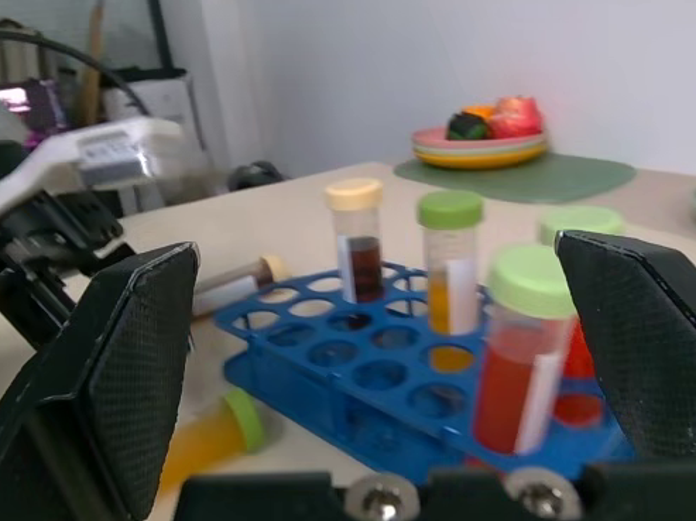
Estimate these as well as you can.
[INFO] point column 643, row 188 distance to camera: 27in
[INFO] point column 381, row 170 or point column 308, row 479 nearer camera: Point column 308, row 479
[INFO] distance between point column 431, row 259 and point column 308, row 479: 11in
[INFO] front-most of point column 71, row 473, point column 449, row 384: Point column 71, row 473
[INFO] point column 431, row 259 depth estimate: 13in
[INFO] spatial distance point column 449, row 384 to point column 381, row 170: 27in
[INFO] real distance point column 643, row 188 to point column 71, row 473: 29in
